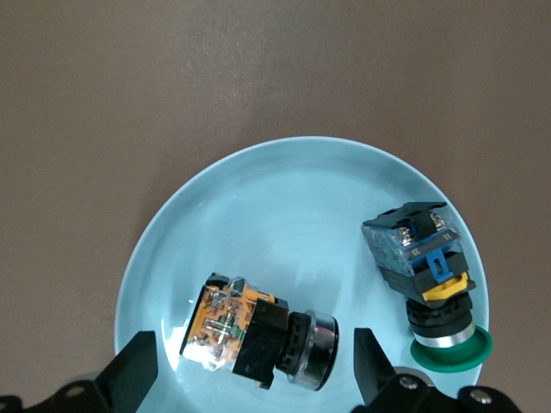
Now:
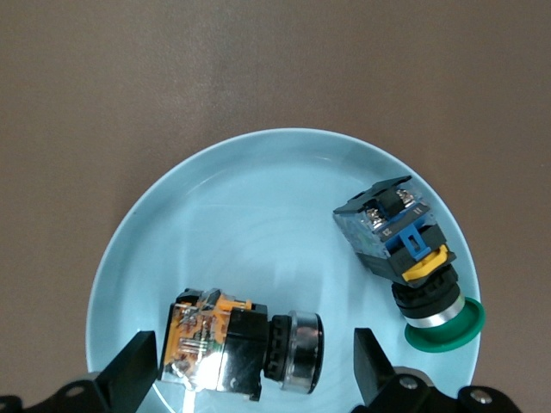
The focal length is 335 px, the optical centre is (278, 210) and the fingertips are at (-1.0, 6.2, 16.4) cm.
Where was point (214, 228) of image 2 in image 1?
[247, 221]
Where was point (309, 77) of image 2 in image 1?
[360, 92]
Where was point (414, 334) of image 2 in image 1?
[420, 351]
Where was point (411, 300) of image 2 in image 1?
[424, 319]
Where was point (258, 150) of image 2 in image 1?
[301, 154]
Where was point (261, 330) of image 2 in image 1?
[281, 324]
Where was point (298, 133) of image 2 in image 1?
[341, 144]
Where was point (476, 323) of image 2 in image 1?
[482, 352]
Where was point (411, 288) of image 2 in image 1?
[428, 308]
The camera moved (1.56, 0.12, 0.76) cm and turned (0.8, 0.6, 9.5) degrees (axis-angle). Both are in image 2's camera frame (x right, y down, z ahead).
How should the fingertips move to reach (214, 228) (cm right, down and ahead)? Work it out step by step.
In image 1: (247, 221)
Lens distortion: small
Corrected for the turn = (247, 221) rotated by (-0.8, -0.6, -9.5) degrees = (246, 231)
Parallax in x = 246 − 214 = 32 px
Pixels from centre = 246 − 278 = -32 px
Depth = (focal length × move right − pixels from centre × move ahead) ÷ parallax = (335 × 1.56 − (-32) × 0.76) ÷ 32 = (522.6 − (-24.32)) ÷ 32 = 546.92 ÷ 32 = 17.1 cm
Right of the camera = (x − centre x) × depth ÷ focal length = (214 − 278) × 17.1 ÷ 335 = -3.3 cm
Down from the camera = (y − centre y) × depth ÷ focal length = (228 − 210) × 17.1 ÷ 335 = 0.9 cm
From the fingertips = (right, down, depth) − fingertips = (-3.3, 0.9, 17.1) − (-1.0, 6.2, 16.4) = (-2.3, -5.3, 0.7) cm
Between the fingers? no
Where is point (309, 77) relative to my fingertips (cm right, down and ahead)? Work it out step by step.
In image 1: (360, 92)
Lens distortion: small
Corrected for the turn = (360, 92) rotated by (-0.8, -0.6, -9.5) degrees = (336, 86)
Parallax in x = 336 − 309 = 27 px
Pixels from centre = 336 − 278 = 58 px
Depth = (focal length × move right − pixels from centre × move ahead) ÷ parallax = (335 × 1.56 − 58 × 0.76) ÷ 27 = (522.6 − 44.08) ÷ 27 = 478.52 ÷ 27 = 17.7 cm
Right of the camera = (x − centre x) × depth ÷ focal length = (309 − 278) × 17.7 ÷ 335 = 1.6 cm
Down from the camera = (y − centre y) × depth ÷ focal length = (77 − 210) × 17.7 ÷ 335 = -7.0 cm
From the fingertips = (right, down, depth) − fingertips = (1.6, -7.0, 17.7) − (-1.0, 6.2, 16.4) = (2.6, -13.2, 1.3) cm
Between the fingers? no
